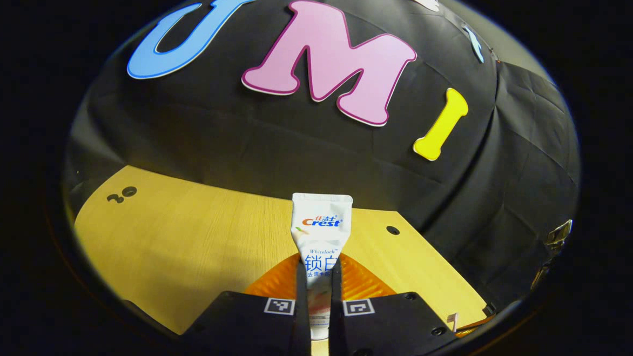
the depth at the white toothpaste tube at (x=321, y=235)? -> 0.126 meters.
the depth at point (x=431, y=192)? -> 0.613 meters.
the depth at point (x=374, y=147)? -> 0.452 meters.
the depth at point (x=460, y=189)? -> 0.625 meters.
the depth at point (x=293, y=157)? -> 0.430 meters.
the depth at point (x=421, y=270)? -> 0.337 meters.
